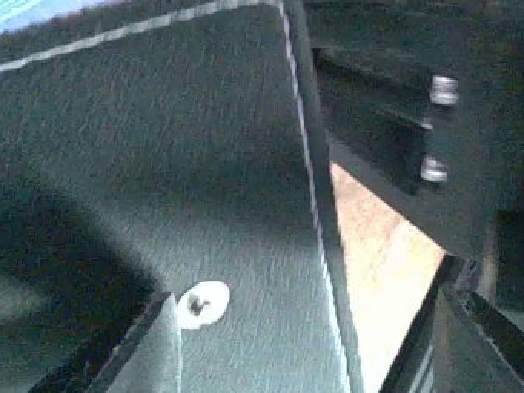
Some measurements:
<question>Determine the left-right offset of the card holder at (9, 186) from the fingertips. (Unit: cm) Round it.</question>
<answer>left by 4</answer>
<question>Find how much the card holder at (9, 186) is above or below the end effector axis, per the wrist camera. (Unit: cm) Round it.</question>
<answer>up by 3</answer>
